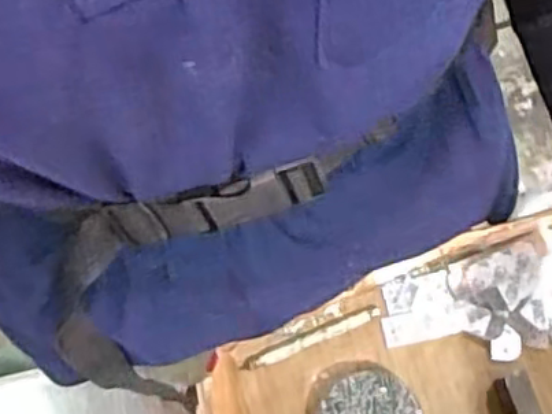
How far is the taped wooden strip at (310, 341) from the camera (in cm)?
49.2
